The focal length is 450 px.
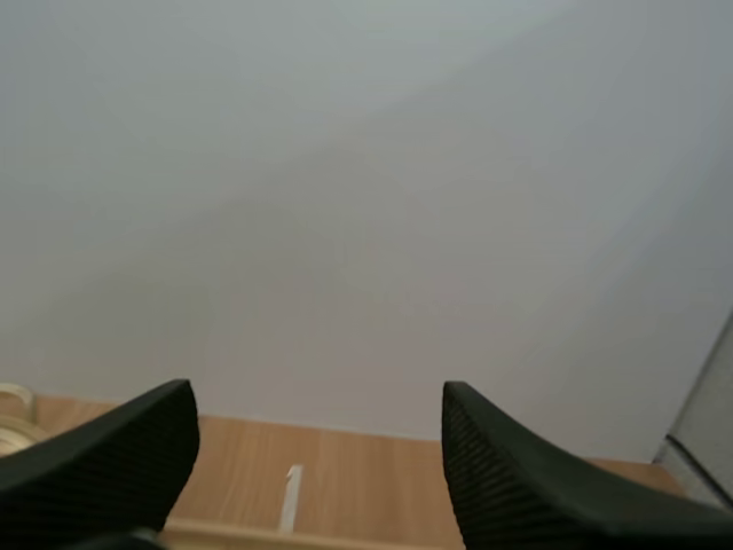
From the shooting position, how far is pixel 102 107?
1.167 feet

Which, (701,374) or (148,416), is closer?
(148,416)

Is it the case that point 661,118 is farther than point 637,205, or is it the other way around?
point 637,205

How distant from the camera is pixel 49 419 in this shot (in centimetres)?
44.4

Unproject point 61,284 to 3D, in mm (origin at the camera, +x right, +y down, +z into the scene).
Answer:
(-297, 5, 424)

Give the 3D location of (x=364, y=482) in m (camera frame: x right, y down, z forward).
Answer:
(-0.004, 0.201, 0.436)

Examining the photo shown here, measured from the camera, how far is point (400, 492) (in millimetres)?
433

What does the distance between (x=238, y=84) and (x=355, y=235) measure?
158mm

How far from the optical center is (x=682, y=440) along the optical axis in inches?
19.85

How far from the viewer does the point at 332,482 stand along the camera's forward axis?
430mm

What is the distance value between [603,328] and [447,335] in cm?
16.3

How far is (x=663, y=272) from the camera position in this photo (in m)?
0.435

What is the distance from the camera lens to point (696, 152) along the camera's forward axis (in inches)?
15.29

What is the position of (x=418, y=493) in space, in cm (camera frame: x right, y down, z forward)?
(4.9, 21.1, 43.5)

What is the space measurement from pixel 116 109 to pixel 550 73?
0.353m

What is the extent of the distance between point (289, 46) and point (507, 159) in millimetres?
202

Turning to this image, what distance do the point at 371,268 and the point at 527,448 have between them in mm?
348

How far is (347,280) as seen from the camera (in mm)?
427

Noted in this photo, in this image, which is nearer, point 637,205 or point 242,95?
point 242,95

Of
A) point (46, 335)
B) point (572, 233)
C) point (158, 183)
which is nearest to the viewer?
point (158, 183)

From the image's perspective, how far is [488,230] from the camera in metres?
0.411

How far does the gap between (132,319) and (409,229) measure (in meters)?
0.289

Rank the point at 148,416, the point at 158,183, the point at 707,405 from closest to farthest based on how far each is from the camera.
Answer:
the point at 148,416 → the point at 158,183 → the point at 707,405
